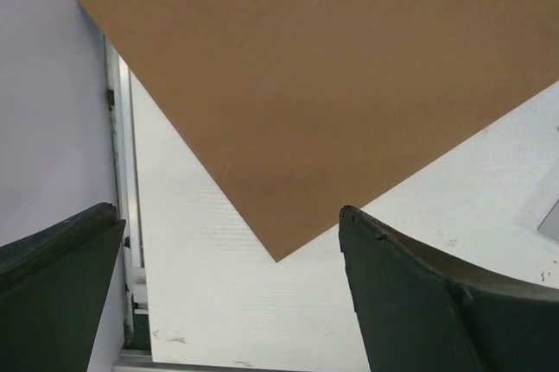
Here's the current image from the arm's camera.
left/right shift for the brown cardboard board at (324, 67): right 7 cm
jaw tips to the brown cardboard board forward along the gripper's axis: 19 cm
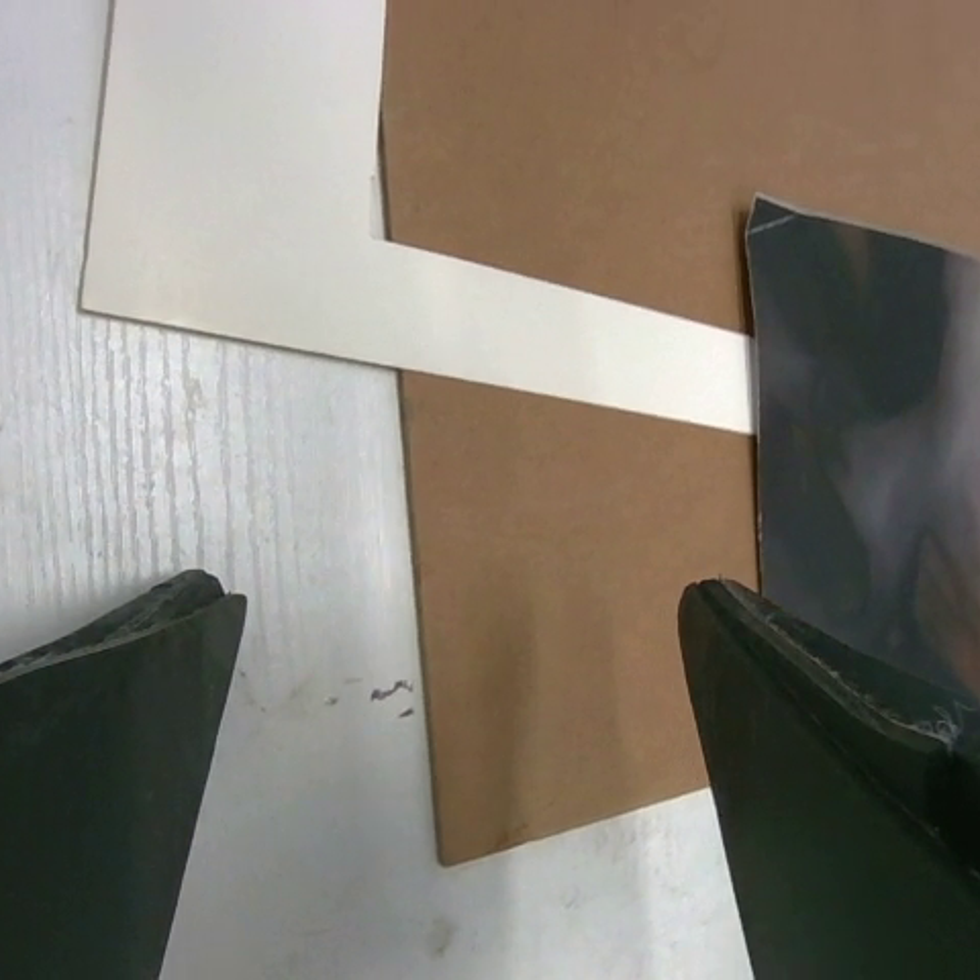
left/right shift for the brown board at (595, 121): right 3 cm
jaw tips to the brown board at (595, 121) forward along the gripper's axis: 12 cm
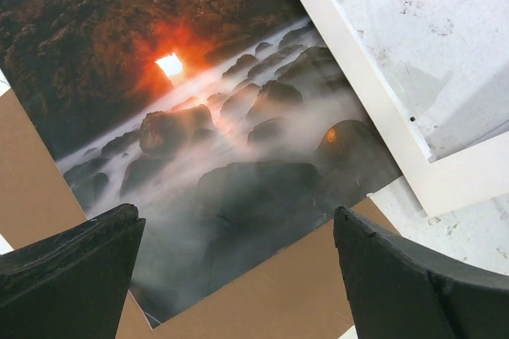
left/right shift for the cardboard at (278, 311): right 4 cm
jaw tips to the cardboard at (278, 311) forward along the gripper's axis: 2 cm
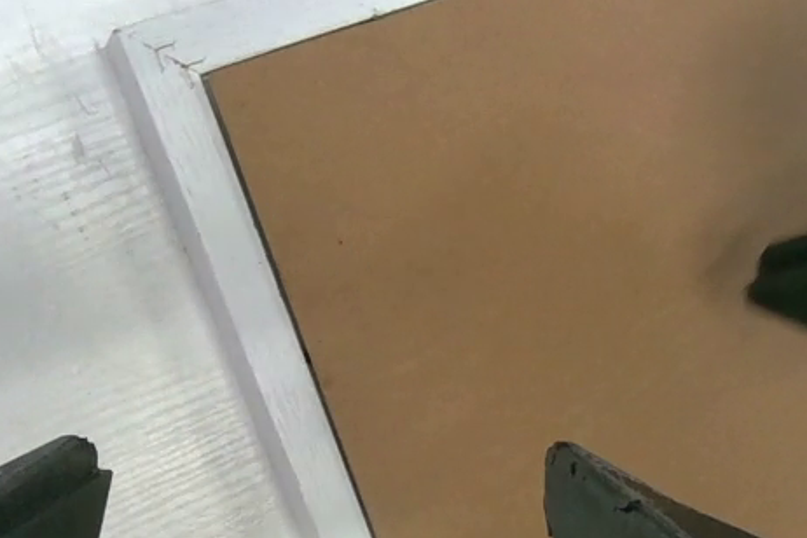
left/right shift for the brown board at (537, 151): right 7 cm
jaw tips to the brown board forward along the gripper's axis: 15 cm
